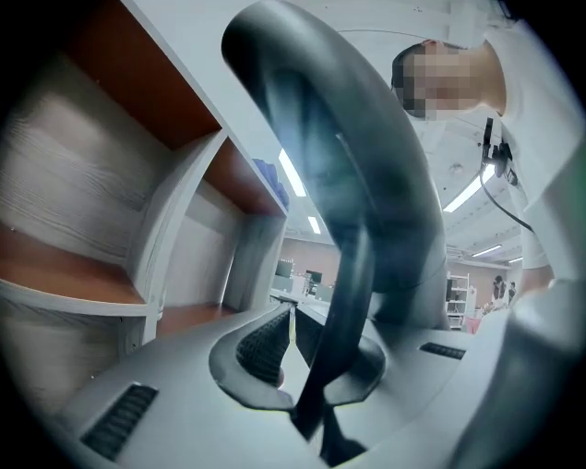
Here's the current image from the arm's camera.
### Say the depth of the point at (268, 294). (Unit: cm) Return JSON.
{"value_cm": 31.7}

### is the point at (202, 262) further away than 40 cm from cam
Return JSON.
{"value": false}

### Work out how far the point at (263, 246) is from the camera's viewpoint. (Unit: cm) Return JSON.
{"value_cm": 36.0}

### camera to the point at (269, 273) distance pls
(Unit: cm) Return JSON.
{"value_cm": 33.1}

